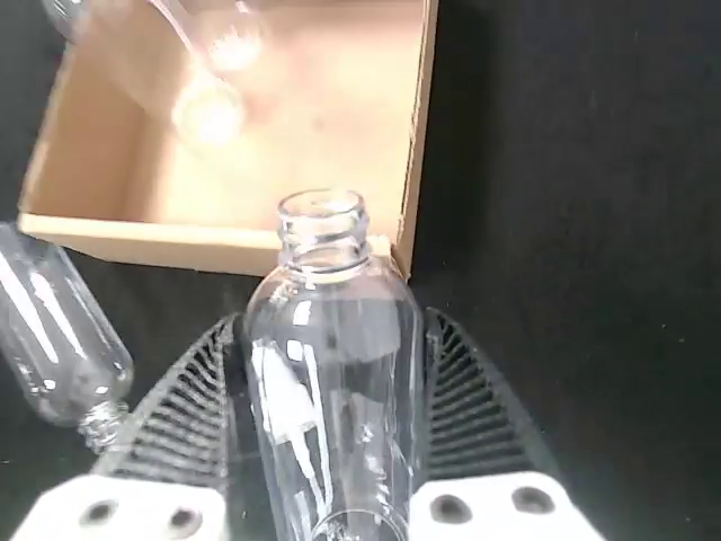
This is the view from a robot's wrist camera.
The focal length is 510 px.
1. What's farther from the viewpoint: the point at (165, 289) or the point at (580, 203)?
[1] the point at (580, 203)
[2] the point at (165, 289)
[2] the point at (165, 289)
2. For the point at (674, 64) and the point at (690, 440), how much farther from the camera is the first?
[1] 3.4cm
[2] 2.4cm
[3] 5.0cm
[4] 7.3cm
[1] 3.4cm
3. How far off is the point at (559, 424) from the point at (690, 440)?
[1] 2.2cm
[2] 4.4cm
[2] 4.4cm
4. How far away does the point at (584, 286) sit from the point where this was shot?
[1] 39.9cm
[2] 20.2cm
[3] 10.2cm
[2] 20.2cm
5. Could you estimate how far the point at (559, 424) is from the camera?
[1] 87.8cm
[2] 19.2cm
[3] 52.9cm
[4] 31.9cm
[2] 19.2cm
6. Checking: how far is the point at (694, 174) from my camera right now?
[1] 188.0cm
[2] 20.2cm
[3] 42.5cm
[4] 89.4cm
[2] 20.2cm
